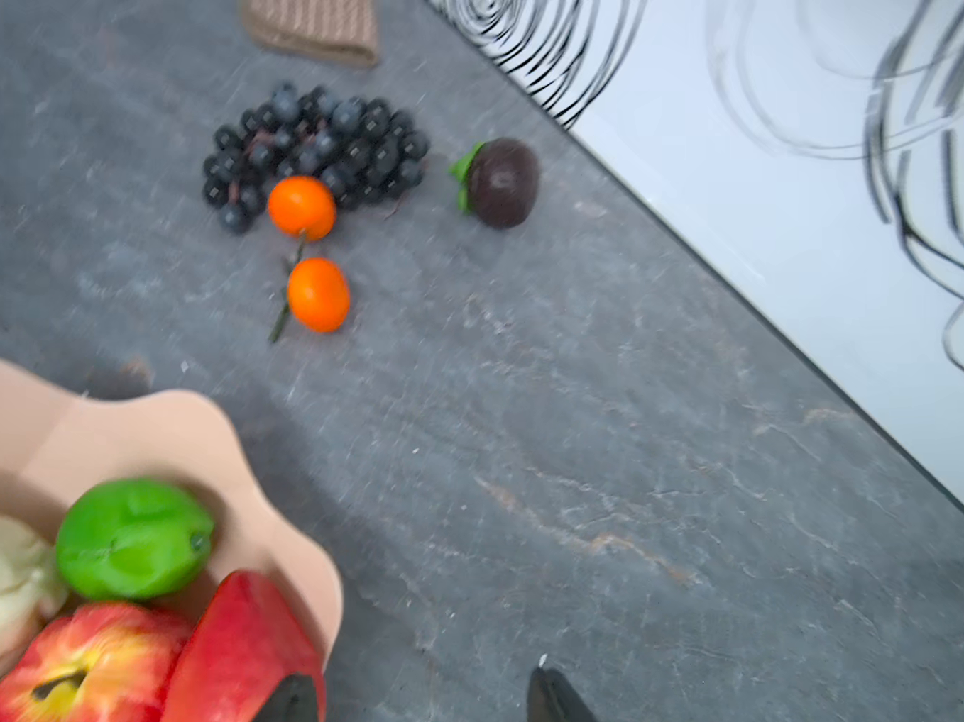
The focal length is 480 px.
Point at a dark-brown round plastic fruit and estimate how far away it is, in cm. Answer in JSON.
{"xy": [503, 169], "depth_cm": 35.5}
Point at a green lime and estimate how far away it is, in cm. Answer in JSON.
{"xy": [134, 539], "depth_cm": 19.0}
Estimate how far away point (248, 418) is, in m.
0.29
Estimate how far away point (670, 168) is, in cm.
47.6
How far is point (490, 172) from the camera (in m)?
0.36
